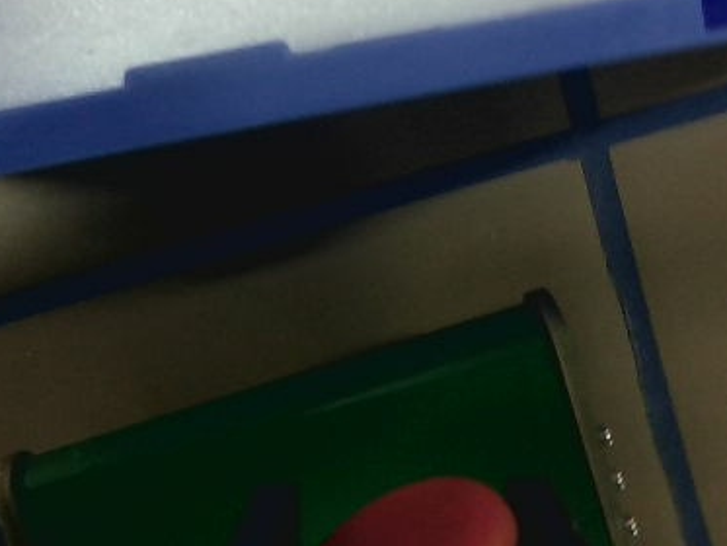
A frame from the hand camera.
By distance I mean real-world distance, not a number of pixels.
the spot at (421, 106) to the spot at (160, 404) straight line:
137 mm
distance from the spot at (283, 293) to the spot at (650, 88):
143 mm
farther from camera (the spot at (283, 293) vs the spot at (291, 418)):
The spot at (283, 293)
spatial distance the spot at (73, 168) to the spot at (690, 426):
234 mm
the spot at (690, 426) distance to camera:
333 mm
